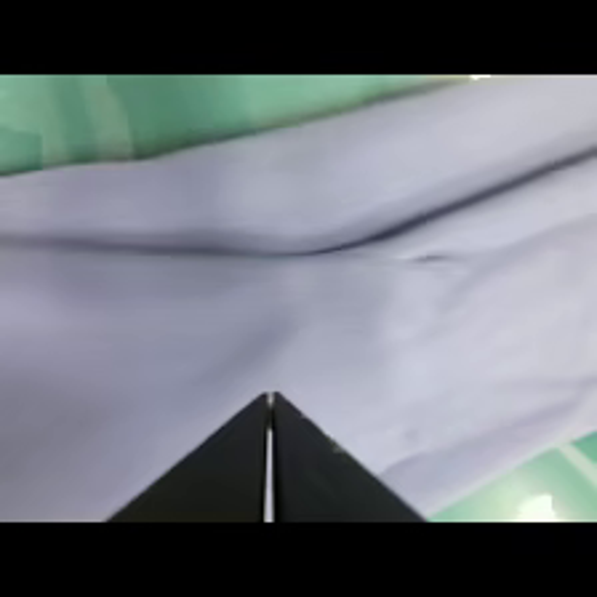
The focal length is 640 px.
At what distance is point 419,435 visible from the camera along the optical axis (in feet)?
1.045

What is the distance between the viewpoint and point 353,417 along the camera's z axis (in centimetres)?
30.0

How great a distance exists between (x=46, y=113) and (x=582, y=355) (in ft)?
0.968

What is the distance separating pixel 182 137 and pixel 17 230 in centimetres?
6.7

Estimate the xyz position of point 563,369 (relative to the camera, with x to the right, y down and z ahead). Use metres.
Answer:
(0.155, 0.033, 0.348)

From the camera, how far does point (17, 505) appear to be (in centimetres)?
24.9

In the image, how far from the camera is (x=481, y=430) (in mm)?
334

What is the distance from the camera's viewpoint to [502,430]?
1.113 ft

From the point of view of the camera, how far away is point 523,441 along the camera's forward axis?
0.346 m

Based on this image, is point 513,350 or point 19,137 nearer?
point 19,137

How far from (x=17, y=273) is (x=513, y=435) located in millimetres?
260

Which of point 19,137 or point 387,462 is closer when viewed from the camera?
point 19,137

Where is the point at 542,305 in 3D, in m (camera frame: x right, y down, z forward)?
(0.138, -0.002, 0.334)

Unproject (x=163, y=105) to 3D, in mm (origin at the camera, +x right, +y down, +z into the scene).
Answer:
(-41, -73, 230)

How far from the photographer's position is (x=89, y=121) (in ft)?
0.731

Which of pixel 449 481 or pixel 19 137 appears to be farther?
pixel 449 481

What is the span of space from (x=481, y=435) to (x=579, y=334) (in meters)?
0.079

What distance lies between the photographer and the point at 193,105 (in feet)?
0.765

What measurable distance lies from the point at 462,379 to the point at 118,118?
20.5 centimetres

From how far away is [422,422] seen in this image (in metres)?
0.318
